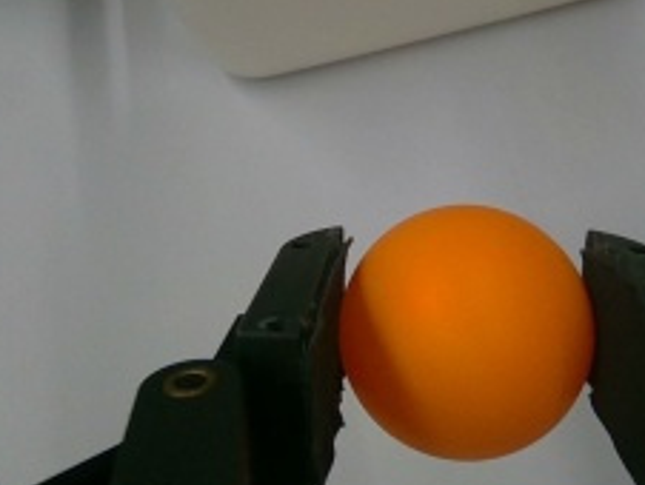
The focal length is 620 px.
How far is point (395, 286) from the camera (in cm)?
8.8
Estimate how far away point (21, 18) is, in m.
0.346
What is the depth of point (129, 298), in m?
0.283
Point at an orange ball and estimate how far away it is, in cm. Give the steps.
Location: (466, 332)
Endpoints: (466, 206), (466, 457)
Span in the image = 457 − 206 = 251 px
Actual span ≈ 3.6 cm
Distance = focal length × actual span / span in the image = 620 × 3.6 / 251 = 8.9 cm
